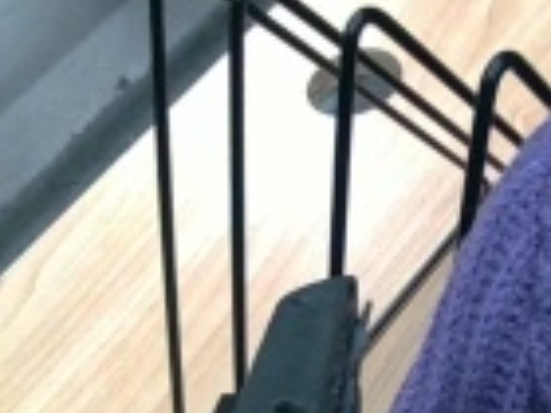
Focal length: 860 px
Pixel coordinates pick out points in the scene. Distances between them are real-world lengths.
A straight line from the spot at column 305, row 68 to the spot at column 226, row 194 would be 8.7 centimeters long.
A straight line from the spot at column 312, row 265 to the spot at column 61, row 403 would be 11.8 centimeters long.
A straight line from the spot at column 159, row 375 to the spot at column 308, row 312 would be 26.6 centimeters long.
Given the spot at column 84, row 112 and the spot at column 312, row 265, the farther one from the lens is the spot at column 84, row 112.
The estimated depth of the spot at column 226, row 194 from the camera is 40.9 centimeters.
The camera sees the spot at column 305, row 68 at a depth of 45.1 centimeters.
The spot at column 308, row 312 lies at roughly 9.7 centimeters from the camera.
